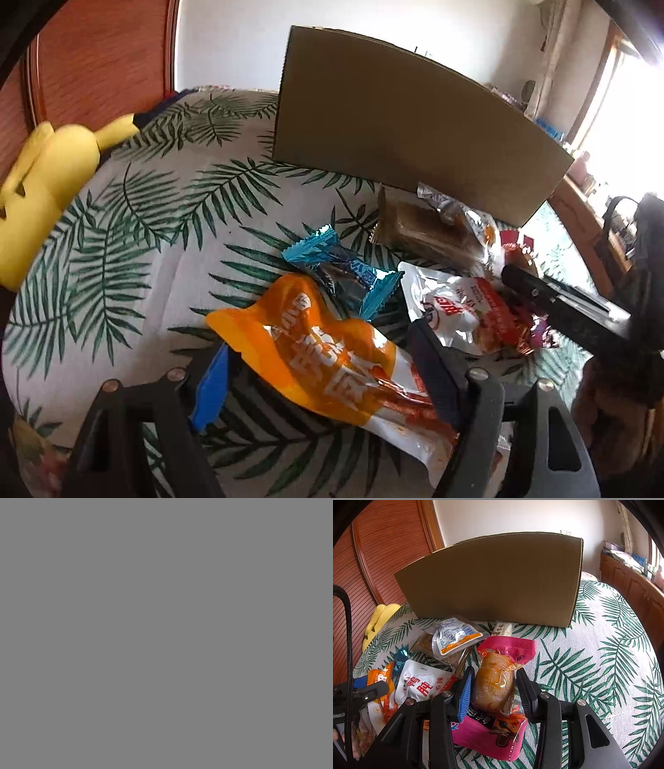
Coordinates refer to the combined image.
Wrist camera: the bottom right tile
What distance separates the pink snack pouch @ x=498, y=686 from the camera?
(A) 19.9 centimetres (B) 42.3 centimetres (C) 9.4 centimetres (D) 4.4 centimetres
(C)

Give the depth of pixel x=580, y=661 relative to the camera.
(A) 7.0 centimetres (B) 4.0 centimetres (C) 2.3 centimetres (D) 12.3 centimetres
(D)

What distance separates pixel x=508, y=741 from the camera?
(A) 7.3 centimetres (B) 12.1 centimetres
(A)

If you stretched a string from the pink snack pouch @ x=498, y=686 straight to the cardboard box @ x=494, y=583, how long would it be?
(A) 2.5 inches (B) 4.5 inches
(B)

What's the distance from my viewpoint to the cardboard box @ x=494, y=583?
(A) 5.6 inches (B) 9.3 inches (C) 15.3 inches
(A)

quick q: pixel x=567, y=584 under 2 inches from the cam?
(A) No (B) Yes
(A)

